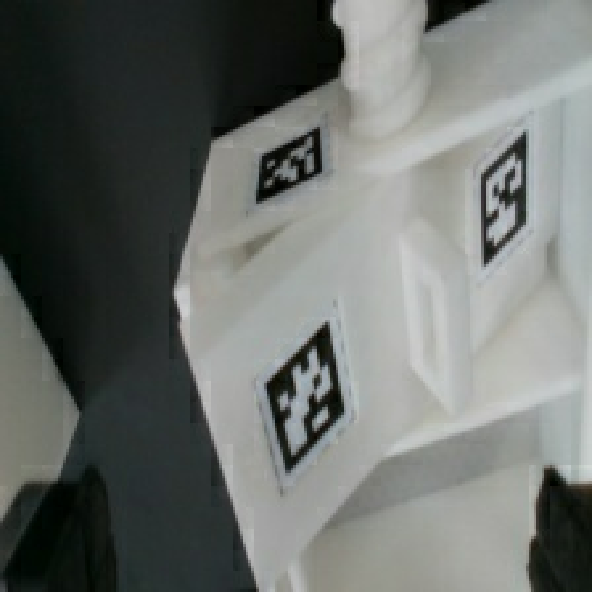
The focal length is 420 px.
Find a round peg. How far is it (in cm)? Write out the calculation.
Location: (384, 59)
Opposite edges: (341, 71), (426, 68)
Apparent size = √((426 − 341)² + (71 − 68)²) = 85 px
Real size ≈ 2.3 cm
Distance = focal length × real size / apparent size = 420 × 2.3 / 85 = 11.4 cm
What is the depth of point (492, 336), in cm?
14.9
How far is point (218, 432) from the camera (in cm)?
10.5
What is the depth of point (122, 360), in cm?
18.7
